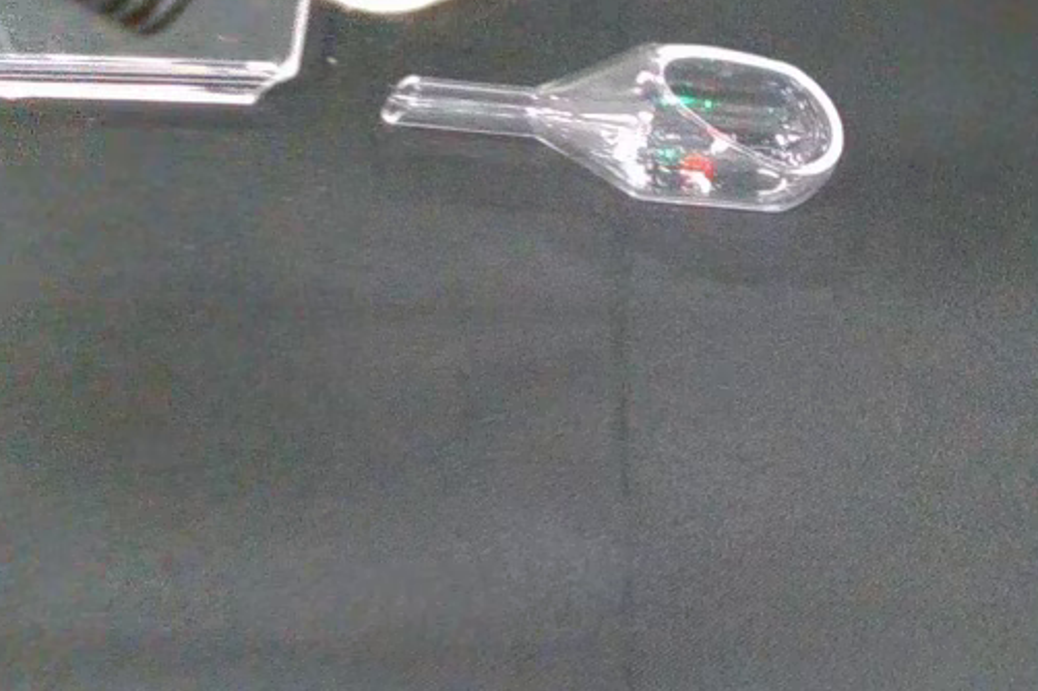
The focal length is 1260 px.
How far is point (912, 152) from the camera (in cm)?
32.0
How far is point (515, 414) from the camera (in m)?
0.275
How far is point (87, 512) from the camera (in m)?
0.257
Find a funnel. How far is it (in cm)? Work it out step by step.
Location: (706, 127)
Edges: (388, 101), (841, 137)
Size in pixels = √((841 - 388)² + (137 - 101)²) = 454 px
True size ≈ 11.2 cm
Distance from the camera = focal length × true size / size in pixels = 1260 × 11.2 / 454 = 31.1 cm
